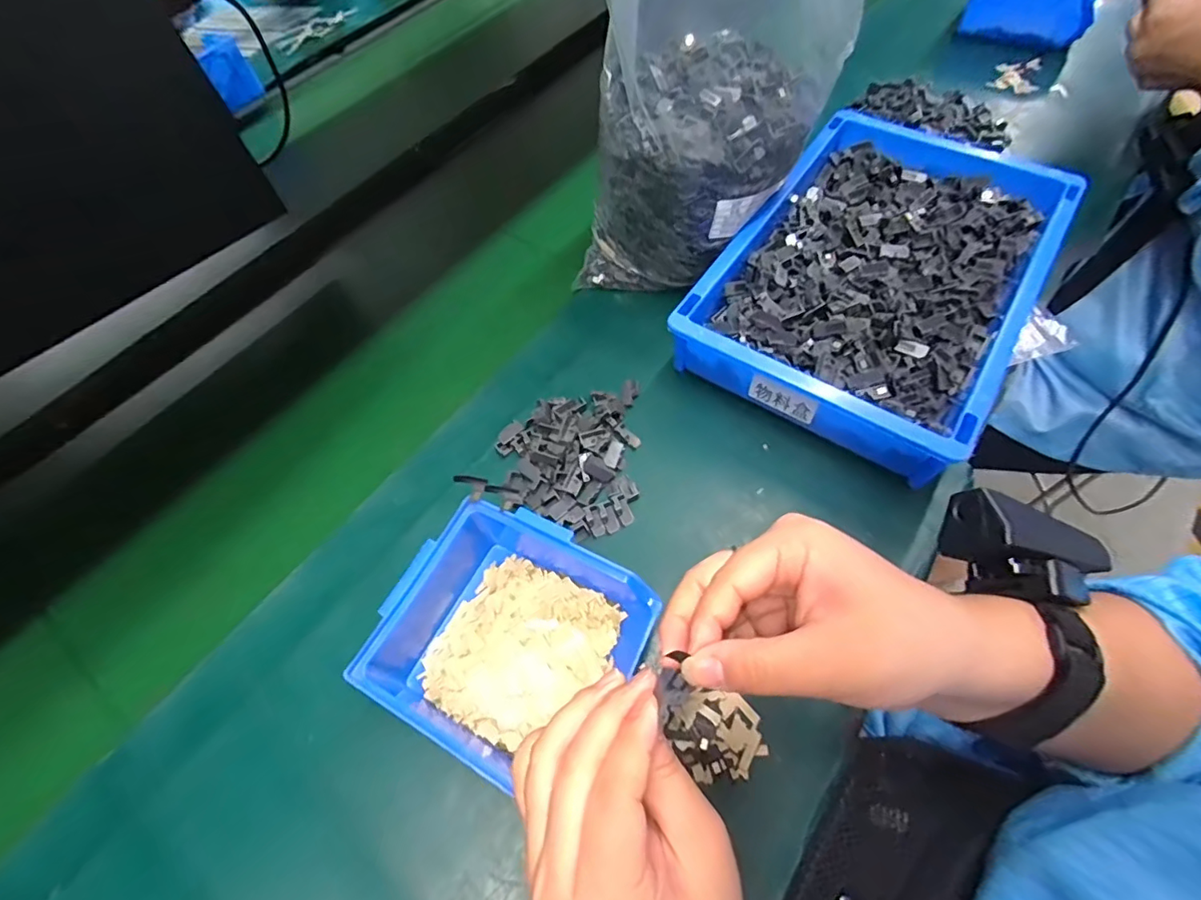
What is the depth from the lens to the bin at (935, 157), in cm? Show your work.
Edges: (956, 141), (811, 433)
Actual span across the line of sight ≈ 26.8 cm
Apparent span = √((956 - 811)² + (433 - 141)²) = 326 px
Focal length ≈ 530 px
Distance from the camera = focal length × actual span / apparent span = 530 × 26.8 / 326 = 43.6 cm
